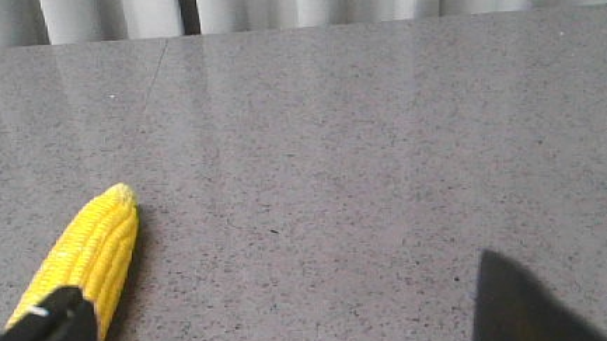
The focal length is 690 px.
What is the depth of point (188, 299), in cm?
43.1
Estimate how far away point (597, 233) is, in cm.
45.4
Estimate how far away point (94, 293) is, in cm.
38.7
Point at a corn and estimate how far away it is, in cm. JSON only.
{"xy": [89, 258], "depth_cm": 40.1}
